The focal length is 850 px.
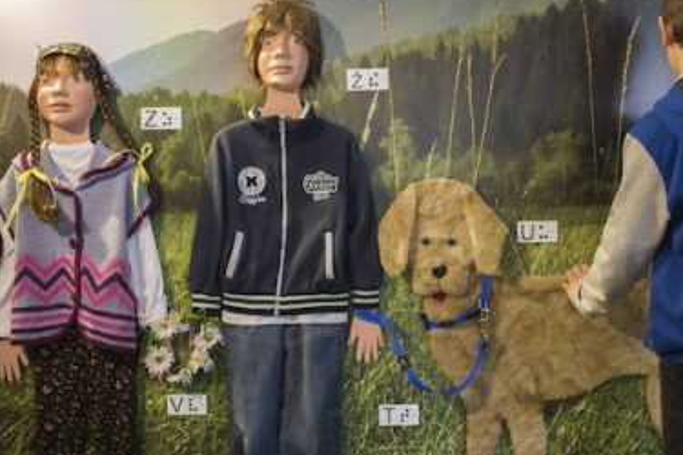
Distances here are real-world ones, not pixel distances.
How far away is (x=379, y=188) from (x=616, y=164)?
27.3 inches

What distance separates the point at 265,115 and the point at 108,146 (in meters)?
0.48

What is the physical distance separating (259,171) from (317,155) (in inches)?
6.7

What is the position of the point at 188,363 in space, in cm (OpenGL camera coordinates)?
(-45, -40, -252)

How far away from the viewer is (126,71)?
257 centimetres

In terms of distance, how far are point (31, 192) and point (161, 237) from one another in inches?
14.9

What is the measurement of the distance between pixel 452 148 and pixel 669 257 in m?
0.89

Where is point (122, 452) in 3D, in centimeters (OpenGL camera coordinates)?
(-64, -66, -249)

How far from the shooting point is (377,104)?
8.22ft

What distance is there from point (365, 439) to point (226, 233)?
0.73m

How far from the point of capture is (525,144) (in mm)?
2475

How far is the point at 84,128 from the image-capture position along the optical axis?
2.54 metres

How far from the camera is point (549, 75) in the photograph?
2.47m

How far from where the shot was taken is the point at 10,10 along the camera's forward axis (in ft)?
8.50

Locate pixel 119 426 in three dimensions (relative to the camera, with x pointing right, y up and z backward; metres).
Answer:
(-0.65, -0.58, -2.49)

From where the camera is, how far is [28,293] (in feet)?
8.19

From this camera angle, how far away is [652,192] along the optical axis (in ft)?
5.59

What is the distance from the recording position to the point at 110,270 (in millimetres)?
2480
